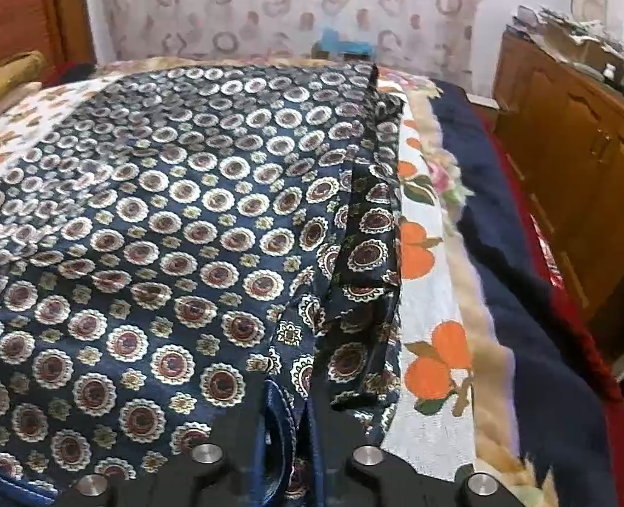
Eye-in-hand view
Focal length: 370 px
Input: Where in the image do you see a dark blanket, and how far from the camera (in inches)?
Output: (524, 272), 21 inches
